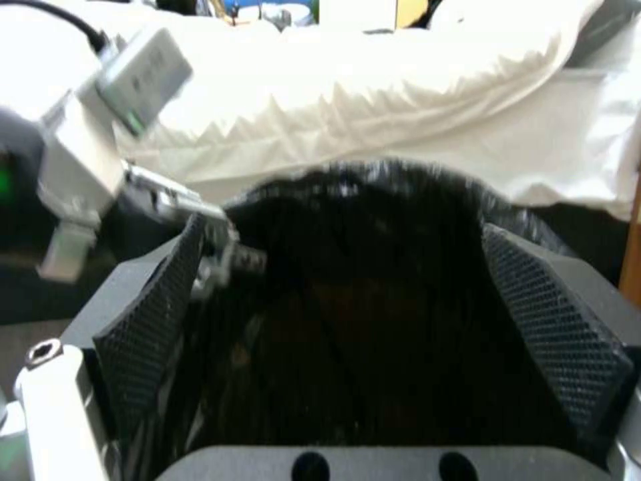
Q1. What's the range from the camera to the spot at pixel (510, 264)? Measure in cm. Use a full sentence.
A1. The estimated depth of the spot at pixel (510, 264) from the camera is 10.5 centimetres.

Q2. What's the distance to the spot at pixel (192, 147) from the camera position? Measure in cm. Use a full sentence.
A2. The spot at pixel (192, 147) appears at a camera distance of 43.5 centimetres.

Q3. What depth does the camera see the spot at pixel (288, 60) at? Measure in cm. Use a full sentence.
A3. From the lens, the spot at pixel (288, 60) is about 47.6 centimetres away.

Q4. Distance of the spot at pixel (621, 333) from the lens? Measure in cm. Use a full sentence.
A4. The distance between the camera and the spot at pixel (621, 333) comes out to 6.9 centimetres.

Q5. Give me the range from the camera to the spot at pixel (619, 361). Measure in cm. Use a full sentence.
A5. The spot at pixel (619, 361) is at a depth of 6.6 centimetres.

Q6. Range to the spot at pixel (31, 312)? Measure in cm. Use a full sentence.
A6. The spot at pixel (31, 312) has a depth from the camera of 47.2 centimetres.

